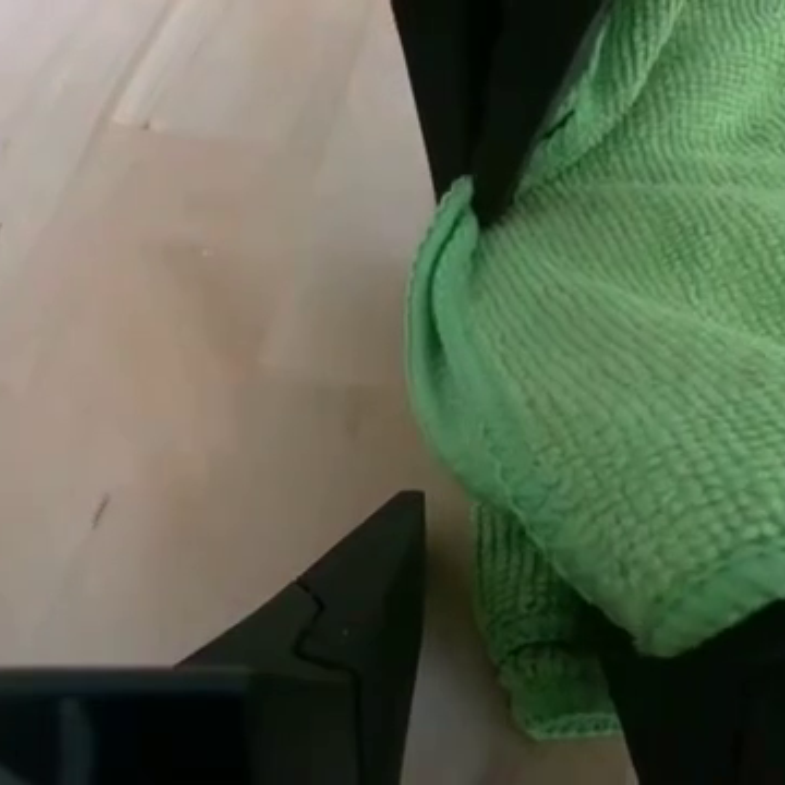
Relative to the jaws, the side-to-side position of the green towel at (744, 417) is 2.2 centimetres right.
